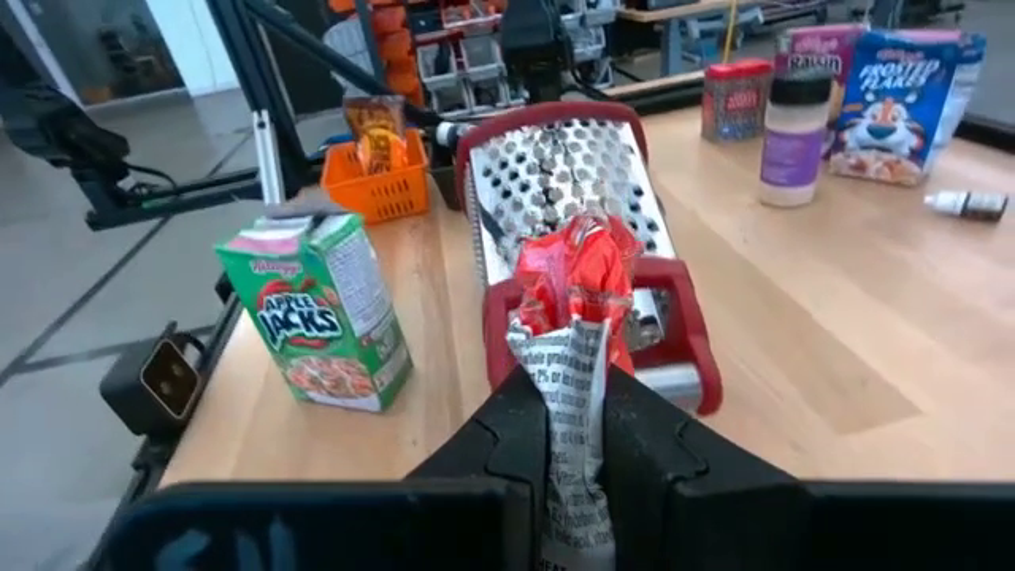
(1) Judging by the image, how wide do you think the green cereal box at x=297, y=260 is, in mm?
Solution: Approximately 84 millimetres
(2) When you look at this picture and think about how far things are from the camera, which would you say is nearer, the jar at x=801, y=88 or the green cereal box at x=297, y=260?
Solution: The green cereal box
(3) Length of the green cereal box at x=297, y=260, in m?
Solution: Approximately 0.13 metres
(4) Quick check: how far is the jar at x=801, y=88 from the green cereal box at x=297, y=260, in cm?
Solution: Approximately 40 centimetres
